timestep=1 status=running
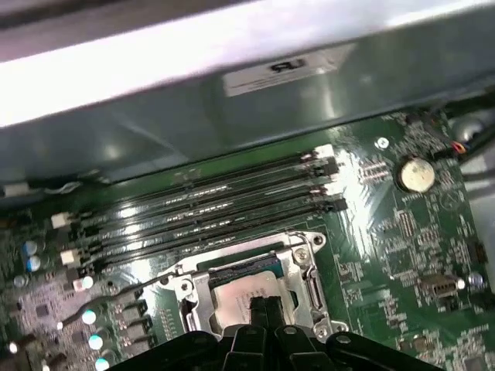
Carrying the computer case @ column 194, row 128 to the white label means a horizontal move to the right in the frame.
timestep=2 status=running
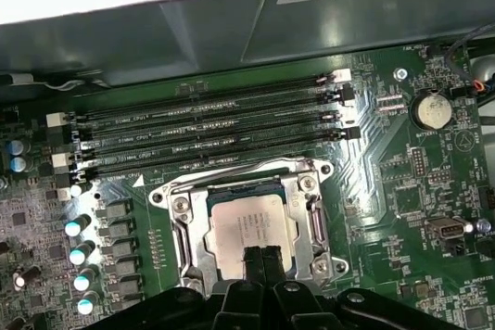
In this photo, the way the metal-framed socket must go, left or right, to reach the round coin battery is right.
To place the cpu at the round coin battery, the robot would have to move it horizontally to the right in the image.
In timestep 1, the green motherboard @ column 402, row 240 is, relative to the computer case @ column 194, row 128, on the right.
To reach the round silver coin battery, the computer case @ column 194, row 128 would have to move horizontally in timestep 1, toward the right.
